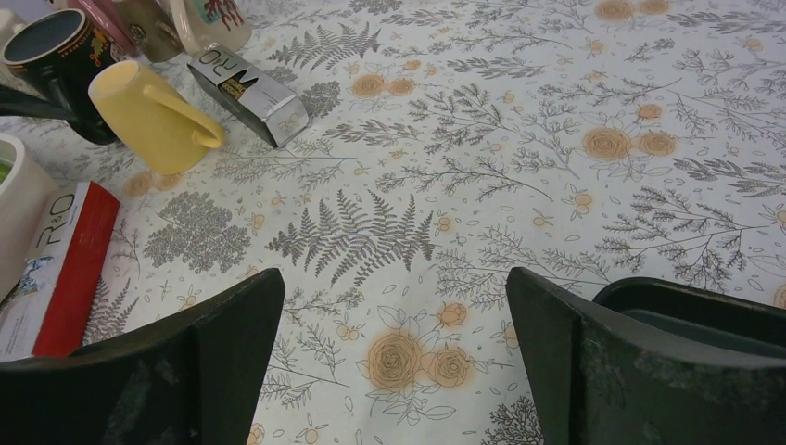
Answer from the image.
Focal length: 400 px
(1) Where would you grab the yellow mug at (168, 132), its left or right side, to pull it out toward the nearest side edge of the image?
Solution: Left.
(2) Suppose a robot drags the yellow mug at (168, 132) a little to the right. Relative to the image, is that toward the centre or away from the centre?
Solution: Toward the centre.
